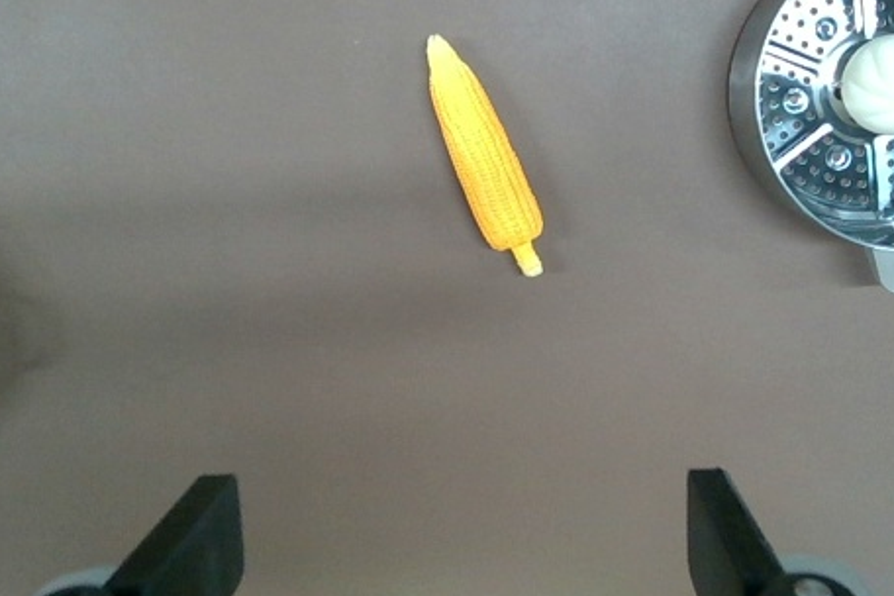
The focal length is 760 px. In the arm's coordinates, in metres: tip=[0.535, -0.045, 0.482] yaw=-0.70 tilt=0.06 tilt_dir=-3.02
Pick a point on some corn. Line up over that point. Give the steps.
Corn: pixel (500, 198)
Spot straight below the gripper: (520, 192)
Offset right in the picture: about -0.016 m
Offset up in the picture: about -0.004 m
Picture right, in the arm's axes = (cos(yaw), sin(yaw)) = (cos(-0.70), sin(-0.70)) = (0.765, -0.644)
Picture up, in the arm's axes = (-sin(yaw), cos(yaw)) = (0.644, 0.765)
Move = offset right * picture right + offset up * picture up = -0.016 * (0.765, -0.644) + (-0.004) * (0.644, 0.765) = (-0.015, 0.007) m
Goal = tip + move = (0.535, -0.045) + (-0.015, 0.007) = (0.520, -0.038) m
Distance to move = sqrt((-0.015)^2 + 0.007^2) = 0.017 m
Already lined up (within 0.02 m)? 0.017 < 0.02, so yes
